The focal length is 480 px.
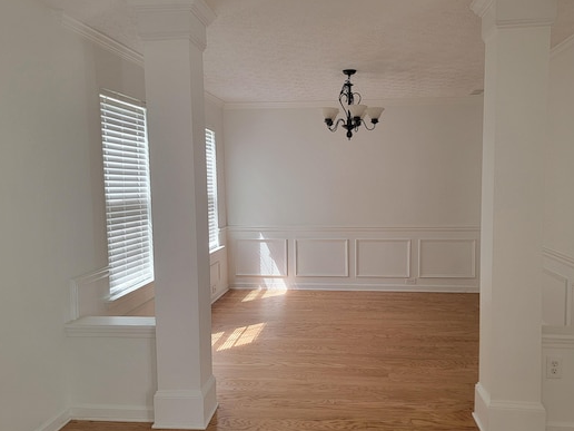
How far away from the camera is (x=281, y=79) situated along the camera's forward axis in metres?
4.97

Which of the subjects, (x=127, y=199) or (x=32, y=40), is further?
(x=127, y=199)

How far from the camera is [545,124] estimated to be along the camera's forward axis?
2587 millimetres

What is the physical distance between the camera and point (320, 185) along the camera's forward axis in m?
6.50

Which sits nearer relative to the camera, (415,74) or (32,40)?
(32,40)

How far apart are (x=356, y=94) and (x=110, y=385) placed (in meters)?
4.14

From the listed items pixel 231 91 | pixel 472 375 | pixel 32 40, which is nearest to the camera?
pixel 32 40

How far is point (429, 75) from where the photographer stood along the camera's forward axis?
15.6ft

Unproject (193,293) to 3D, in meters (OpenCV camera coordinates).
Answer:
(-0.57, 0.47, 2.91)

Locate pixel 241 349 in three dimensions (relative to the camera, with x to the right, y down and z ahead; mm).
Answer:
(-412, 1229, 4378)

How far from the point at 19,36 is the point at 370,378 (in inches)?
128

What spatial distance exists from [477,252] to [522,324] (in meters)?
3.87

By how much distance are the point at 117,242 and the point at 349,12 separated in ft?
7.95

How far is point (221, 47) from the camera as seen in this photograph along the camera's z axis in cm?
375

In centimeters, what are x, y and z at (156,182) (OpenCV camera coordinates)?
(-78, -20, 289)

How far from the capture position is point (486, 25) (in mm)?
2696

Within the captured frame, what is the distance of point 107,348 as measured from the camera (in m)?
3.11

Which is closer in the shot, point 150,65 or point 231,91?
point 150,65

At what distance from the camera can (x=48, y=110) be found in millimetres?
2964

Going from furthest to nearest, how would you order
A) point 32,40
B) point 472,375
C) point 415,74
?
point 415,74, point 472,375, point 32,40

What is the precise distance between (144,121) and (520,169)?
314 cm

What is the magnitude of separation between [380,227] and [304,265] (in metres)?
1.19

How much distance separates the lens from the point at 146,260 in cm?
431
